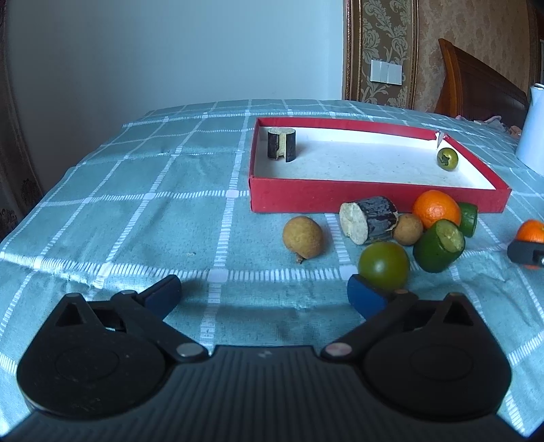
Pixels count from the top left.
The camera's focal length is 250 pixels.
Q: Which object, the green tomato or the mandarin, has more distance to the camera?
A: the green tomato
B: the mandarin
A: B: the mandarin
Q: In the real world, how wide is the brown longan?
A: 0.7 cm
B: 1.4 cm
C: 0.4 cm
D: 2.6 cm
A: D: 2.6 cm
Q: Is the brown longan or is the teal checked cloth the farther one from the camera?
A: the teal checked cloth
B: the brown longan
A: A: the teal checked cloth
